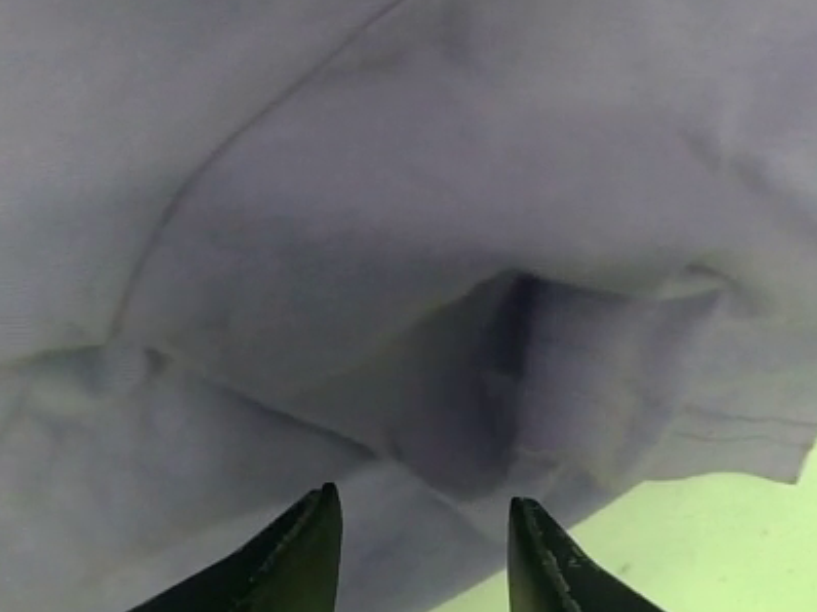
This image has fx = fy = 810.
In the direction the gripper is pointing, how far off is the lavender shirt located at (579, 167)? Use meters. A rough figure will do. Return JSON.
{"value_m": 0.04}
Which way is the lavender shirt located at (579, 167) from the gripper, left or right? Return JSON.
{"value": "right"}
